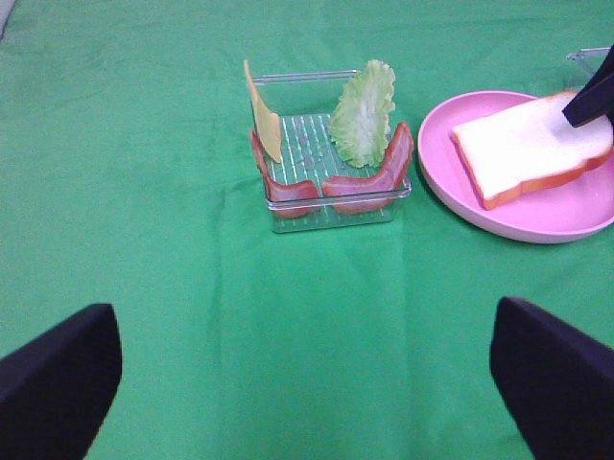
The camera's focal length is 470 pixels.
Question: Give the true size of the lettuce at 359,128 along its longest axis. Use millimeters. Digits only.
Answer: 109

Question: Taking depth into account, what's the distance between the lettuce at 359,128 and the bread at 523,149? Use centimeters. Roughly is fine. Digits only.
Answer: 17

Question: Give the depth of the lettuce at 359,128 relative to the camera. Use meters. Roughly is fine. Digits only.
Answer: 0.50

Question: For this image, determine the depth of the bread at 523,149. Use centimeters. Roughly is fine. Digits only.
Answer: 50

